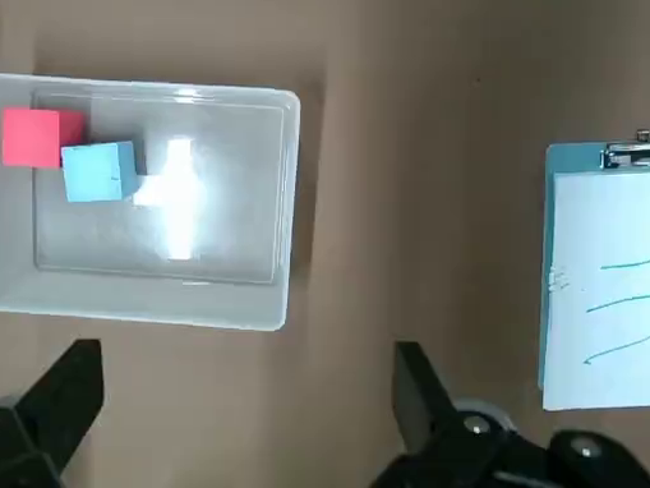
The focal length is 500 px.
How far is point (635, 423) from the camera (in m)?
0.619
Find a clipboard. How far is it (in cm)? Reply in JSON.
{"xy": [551, 258], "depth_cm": 58.8}
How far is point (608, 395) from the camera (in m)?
0.613
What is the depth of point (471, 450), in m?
0.088
